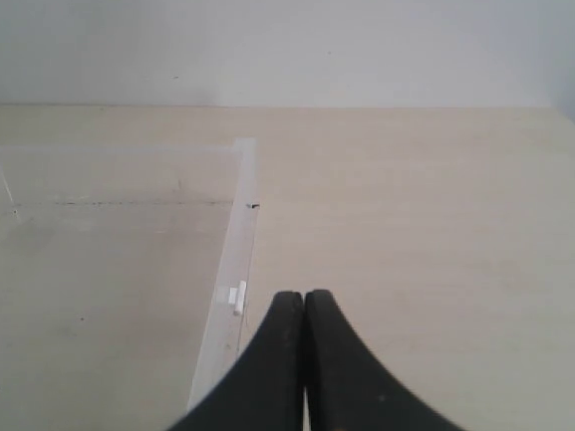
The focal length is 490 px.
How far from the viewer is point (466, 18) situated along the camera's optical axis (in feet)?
1.87

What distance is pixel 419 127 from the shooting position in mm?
583

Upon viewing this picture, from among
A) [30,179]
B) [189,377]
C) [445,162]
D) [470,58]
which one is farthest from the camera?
[470,58]

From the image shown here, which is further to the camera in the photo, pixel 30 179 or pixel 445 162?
pixel 445 162

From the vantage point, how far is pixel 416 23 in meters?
0.57

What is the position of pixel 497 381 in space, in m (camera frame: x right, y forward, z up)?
(0.127, 0.303, -0.100)

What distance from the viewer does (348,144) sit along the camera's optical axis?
542 millimetres

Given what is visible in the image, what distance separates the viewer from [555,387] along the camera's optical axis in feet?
0.98

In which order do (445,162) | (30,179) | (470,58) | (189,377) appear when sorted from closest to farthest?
(189,377) < (30,179) < (445,162) < (470,58)

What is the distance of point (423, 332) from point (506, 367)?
0.05 m

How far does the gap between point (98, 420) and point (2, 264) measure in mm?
148

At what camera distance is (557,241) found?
0.42 meters

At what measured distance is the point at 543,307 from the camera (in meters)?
0.35

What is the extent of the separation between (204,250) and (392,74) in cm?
36.3

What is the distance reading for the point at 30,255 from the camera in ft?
1.21

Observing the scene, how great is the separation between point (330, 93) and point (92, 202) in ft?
1.10

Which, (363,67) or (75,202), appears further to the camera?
(363,67)

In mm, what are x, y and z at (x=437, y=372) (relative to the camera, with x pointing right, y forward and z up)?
(92, 307, -96)

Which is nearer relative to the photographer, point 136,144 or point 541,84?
point 136,144

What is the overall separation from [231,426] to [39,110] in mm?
621

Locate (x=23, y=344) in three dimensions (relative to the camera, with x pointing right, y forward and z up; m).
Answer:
(-0.161, 0.311, -0.079)

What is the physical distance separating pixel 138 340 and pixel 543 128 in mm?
525

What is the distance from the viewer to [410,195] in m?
0.46
